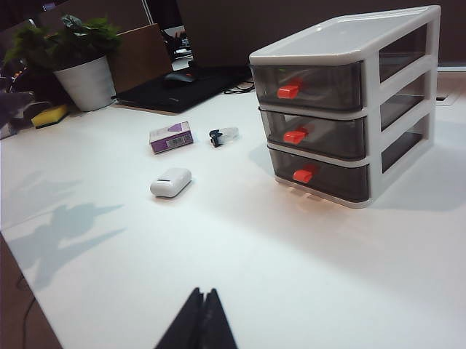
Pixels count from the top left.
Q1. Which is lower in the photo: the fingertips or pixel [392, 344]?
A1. pixel [392, 344]

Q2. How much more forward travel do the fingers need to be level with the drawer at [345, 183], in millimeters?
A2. 220 mm

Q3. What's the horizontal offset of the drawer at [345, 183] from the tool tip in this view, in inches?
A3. 4 in to the right

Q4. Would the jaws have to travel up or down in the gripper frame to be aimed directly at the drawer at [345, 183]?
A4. down

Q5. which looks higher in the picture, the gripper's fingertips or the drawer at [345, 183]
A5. the drawer at [345, 183]

